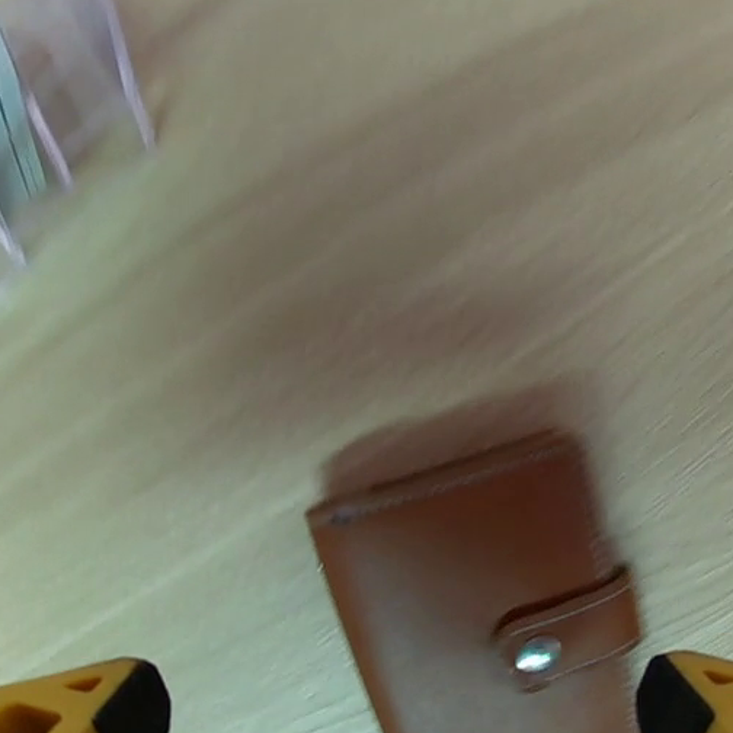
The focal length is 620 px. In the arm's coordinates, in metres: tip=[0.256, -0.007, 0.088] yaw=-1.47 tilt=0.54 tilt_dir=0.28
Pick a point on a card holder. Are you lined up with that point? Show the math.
Card holder: pixel (486, 605)
Going straight down, the gripper lands at: (431, 600)
Error right in the picture ~ 0.014 m
Error up in the picture ~ -0.002 m
Picture right, in the arm's axes = (cos(yaw), sin(yaw)) = (cos(-1.47), sin(-1.47)) = (0.101, -0.995)
Picture up, in the arm's axes = (-sin(yaw), cos(yaw)) = (0.995, 0.101)
Move = error right * picture right + error up * picture up = 0.014 * (0.101, -0.995) + (-0.002) * (0.995, 0.101) = (-0.001, -0.014) m
New position = tip + move = (0.256, -0.007) + (-0.001, -0.014) = (0.255, -0.021) m
Length of the move = sqrt((-0.001)**2 + (-0.014)**2) = 0.014 m
Lined up (within 0.02 m)? 0.014 < 0.02, so yes
